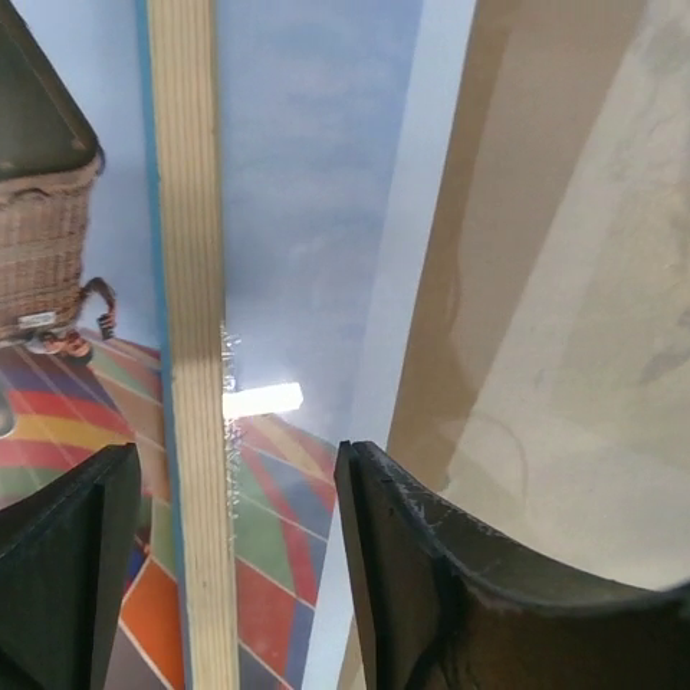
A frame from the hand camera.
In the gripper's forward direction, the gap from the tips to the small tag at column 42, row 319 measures 43 millimetres.
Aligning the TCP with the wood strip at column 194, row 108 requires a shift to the left.
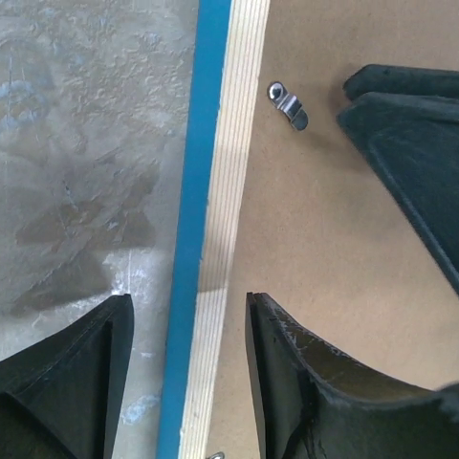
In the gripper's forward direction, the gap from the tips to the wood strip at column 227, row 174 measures 44 millimetres.
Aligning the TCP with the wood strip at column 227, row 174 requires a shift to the right.
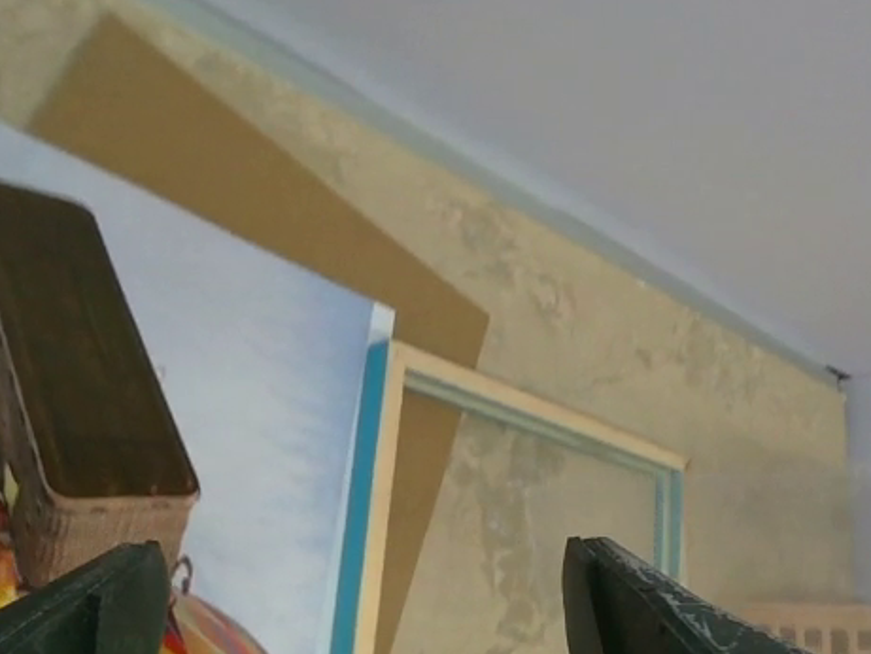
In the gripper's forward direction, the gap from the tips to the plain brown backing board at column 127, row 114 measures 320 millimetres.
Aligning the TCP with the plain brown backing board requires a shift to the left.
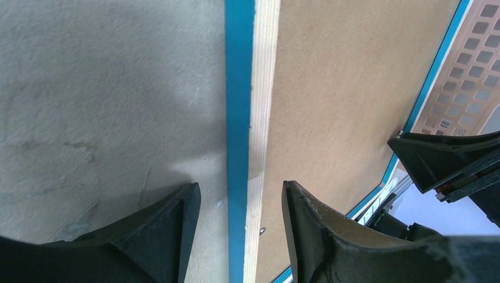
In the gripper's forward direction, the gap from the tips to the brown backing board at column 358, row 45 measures 105 millimetres.
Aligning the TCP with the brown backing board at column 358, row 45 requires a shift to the right.
